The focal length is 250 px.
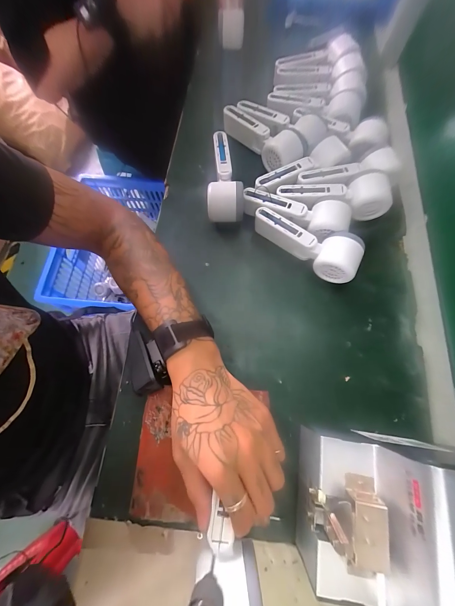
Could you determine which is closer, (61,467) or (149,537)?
(149,537)

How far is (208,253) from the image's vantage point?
396mm

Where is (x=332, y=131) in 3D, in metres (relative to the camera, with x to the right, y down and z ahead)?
(0.171, -0.281, 0.405)

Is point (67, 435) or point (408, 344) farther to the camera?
point (67, 435)

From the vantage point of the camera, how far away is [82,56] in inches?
20.11

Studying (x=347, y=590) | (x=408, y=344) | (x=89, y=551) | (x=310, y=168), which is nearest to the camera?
(x=347, y=590)

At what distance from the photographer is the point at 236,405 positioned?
0.235 m

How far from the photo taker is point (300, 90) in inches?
17.43

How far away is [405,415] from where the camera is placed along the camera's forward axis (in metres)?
0.320

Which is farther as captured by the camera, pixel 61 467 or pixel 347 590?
pixel 61 467

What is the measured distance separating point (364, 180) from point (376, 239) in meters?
0.092

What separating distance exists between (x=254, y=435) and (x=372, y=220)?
0.370 meters

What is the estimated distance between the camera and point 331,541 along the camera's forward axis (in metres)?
0.212

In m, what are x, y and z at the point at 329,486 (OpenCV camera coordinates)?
(0.095, 0.172, 0.232)

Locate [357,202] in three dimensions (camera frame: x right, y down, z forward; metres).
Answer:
(0.198, -0.154, 0.377)

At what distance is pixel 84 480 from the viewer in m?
0.414

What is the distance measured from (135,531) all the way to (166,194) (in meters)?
0.479

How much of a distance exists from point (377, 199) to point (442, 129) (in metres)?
0.786

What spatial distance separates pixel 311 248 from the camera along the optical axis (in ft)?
1.169

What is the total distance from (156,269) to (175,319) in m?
0.072

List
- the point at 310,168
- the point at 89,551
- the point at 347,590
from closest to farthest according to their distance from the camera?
the point at 347,590
the point at 89,551
the point at 310,168

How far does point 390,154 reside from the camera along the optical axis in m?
0.384

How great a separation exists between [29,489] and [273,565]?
0.348m
